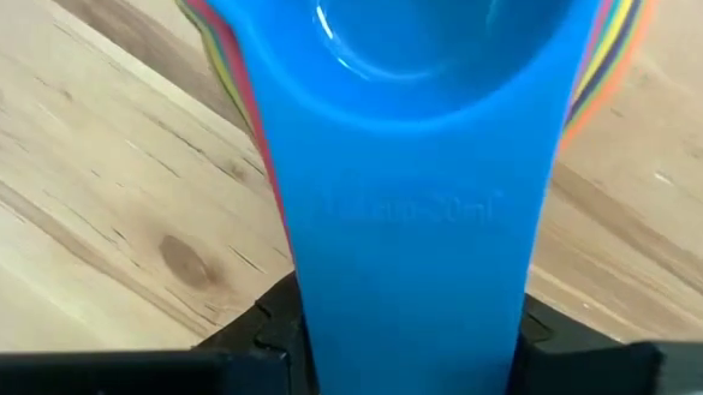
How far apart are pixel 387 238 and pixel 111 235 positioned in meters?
0.162

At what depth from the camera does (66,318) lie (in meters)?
0.193

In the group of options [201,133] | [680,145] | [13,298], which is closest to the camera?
[680,145]

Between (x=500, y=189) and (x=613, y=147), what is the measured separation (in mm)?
92

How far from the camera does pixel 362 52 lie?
64mm

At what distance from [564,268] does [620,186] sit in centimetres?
3.3

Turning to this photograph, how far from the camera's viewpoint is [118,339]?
189 mm

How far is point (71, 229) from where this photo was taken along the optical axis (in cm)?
17.8

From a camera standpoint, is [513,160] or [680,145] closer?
[513,160]

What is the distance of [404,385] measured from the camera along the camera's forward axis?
0.075 m

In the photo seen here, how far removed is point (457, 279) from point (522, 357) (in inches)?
0.65

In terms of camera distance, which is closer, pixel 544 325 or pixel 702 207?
pixel 544 325

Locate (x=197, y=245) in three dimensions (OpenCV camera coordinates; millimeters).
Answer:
(-66, 21, 166)

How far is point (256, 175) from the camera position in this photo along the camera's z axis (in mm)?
152

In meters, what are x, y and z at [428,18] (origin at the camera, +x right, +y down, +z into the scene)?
(0.012, -0.028, 0.061)

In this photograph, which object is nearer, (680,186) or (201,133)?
(680,186)

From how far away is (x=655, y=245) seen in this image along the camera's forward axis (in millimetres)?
128

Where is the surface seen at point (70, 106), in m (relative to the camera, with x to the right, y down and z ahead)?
(-0.118, -0.038, 0.162)

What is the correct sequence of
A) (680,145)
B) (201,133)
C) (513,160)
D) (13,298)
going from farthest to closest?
(13,298) > (201,133) > (680,145) > (513,160)

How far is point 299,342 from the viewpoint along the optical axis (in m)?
0.066

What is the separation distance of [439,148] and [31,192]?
0.202 m

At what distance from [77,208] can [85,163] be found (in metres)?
0.023

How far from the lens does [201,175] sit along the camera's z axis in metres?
0.157
